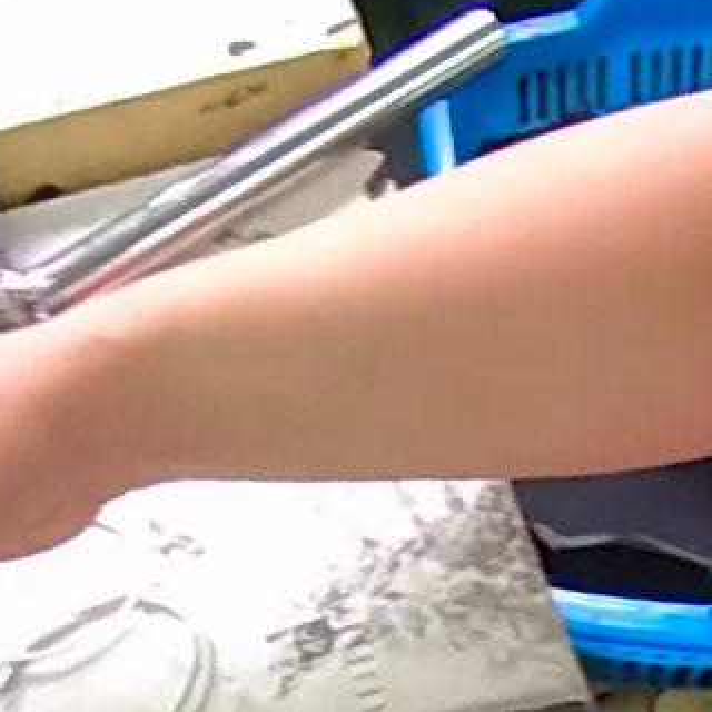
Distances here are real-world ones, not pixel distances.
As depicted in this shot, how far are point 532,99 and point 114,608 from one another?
746mm

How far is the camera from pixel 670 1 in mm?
993

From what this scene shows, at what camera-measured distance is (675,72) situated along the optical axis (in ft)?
3.446

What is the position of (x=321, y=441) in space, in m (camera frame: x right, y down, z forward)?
(-0.009, 0.022, 0.341)

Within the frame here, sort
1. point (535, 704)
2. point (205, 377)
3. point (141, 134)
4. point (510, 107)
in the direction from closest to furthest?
point (205, 377), point (535, 704), point (141, 134), point (510, 107)

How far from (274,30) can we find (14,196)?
0.112m

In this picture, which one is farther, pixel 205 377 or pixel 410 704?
pixel 410 704

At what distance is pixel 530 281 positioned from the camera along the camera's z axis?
0.327m

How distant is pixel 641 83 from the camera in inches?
41.68

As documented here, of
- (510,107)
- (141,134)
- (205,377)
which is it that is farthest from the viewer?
(510,107)

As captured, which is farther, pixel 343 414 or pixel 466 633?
pixel 466 633

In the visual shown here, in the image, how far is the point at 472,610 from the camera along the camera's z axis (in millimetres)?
375

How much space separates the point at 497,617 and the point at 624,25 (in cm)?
73.8

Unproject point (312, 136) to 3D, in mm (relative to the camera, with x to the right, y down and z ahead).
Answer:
(-15, -77, 465)

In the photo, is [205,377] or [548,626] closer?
[205,377]

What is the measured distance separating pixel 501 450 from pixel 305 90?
7.39 inches

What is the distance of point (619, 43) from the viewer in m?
1.022

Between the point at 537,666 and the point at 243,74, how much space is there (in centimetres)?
23.4

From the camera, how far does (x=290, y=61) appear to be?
1.541ft

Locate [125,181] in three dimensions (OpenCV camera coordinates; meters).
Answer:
(-0.084, -0.064, 0.482)

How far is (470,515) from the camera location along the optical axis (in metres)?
0.390

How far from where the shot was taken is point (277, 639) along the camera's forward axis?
1.233ft

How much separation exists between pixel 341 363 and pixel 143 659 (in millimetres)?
112
